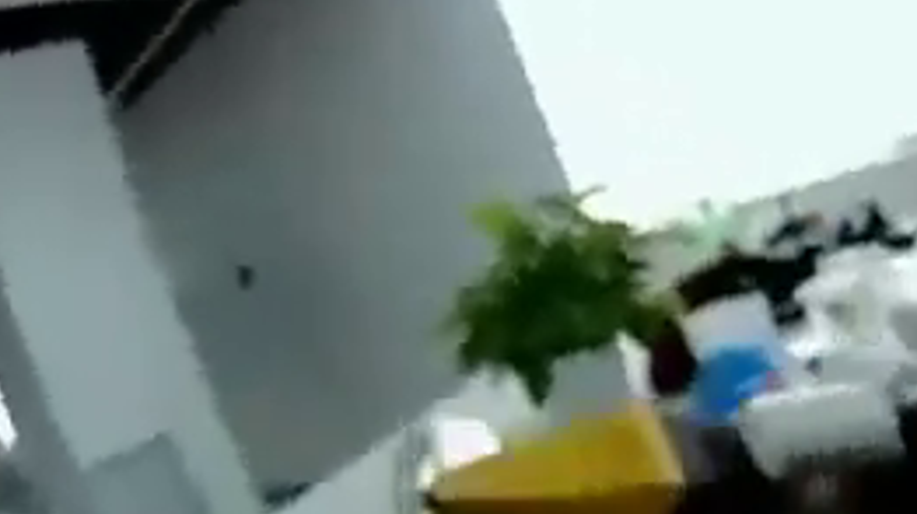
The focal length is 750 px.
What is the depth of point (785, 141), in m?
2.090
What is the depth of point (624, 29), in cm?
219.7
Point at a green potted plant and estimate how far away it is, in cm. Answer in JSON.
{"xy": [561, 291], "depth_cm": 106.1}
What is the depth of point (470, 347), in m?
1.135
